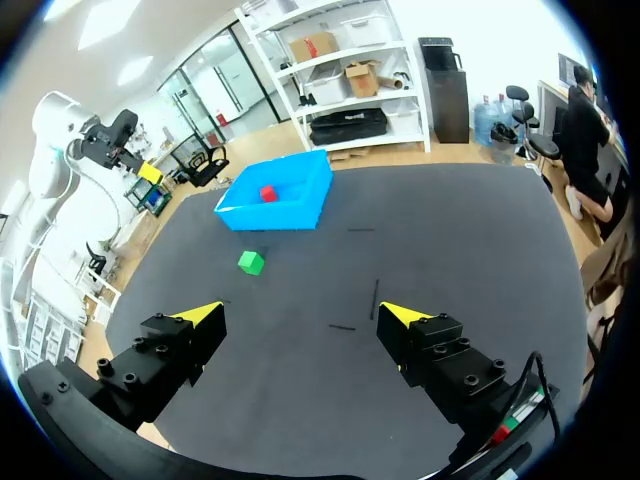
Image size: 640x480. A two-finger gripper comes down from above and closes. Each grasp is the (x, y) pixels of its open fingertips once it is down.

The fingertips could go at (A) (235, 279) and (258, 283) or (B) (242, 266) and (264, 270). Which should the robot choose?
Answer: B

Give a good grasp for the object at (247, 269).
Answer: [[250, 278], [260, 254]]

